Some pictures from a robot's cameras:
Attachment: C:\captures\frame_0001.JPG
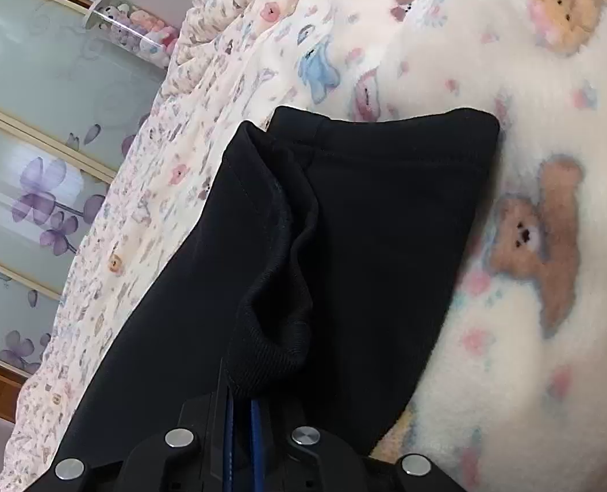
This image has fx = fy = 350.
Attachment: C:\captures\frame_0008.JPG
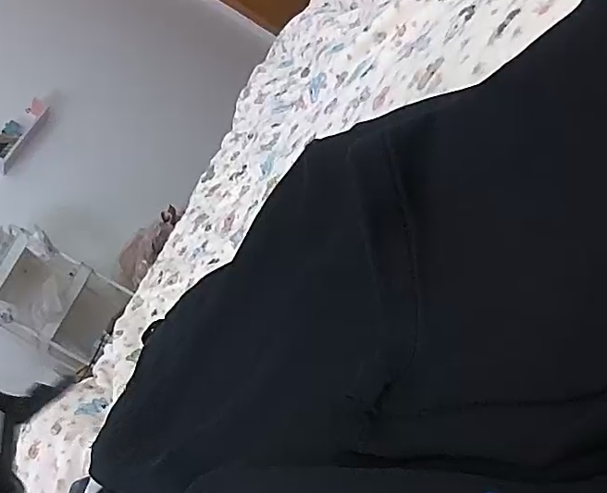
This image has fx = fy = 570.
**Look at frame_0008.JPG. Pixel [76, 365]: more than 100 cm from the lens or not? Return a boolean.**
True

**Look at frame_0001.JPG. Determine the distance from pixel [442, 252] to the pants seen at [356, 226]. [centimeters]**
3.4 cm

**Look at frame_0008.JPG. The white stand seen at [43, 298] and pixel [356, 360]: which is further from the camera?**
The farther one is the white stand seen at [43, 298].

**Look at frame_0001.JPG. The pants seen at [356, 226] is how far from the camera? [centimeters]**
11.7 cm from the camera.

